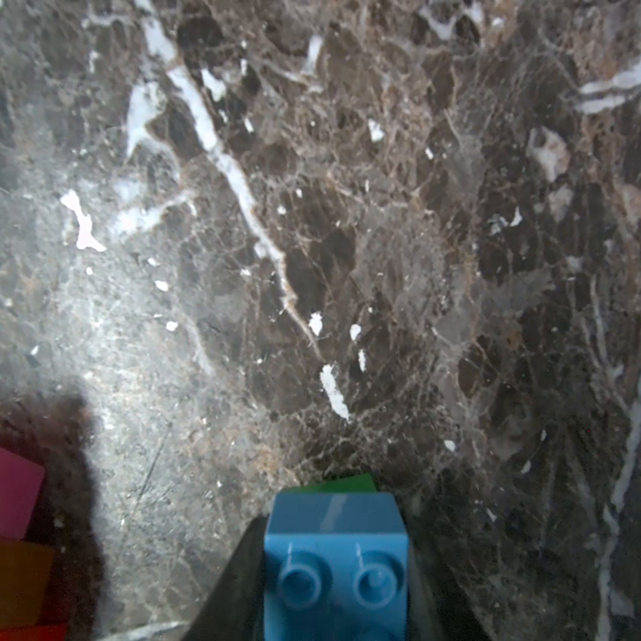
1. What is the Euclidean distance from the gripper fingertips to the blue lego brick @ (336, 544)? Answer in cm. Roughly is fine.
2
